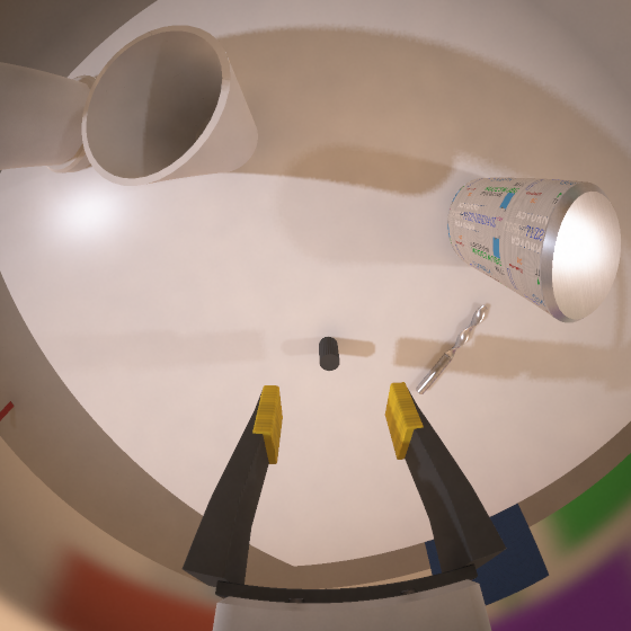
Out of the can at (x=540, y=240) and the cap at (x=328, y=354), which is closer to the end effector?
cap
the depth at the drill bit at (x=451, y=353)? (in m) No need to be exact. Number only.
0.23
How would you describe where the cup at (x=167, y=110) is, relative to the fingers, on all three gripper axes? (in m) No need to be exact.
0.10 to the left; 0.17 up; 0.03 forward
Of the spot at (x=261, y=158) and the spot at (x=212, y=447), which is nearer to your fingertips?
spot at (x=261, y=158)
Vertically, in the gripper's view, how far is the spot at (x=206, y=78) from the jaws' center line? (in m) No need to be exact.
0.18 up
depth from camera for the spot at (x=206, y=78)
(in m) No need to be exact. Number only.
0.10
